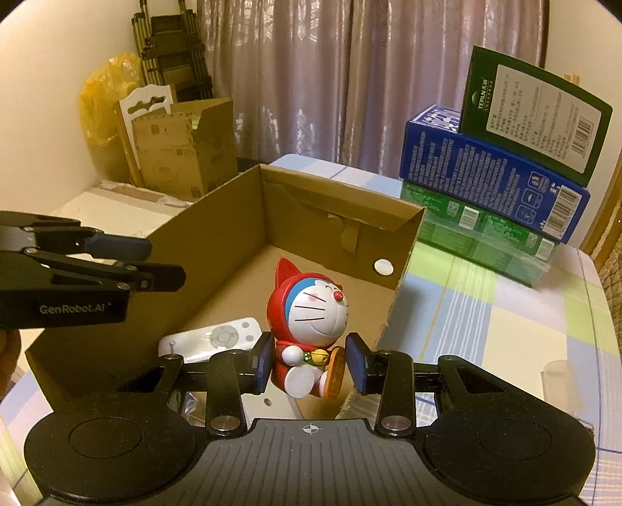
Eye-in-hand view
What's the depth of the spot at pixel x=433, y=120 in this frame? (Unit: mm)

~357mm

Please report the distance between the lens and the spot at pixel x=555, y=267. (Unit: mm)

~408mm

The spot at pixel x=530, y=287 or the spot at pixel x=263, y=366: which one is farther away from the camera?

The spot at pixel x=530, y=287

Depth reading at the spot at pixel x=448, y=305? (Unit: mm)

~354mm

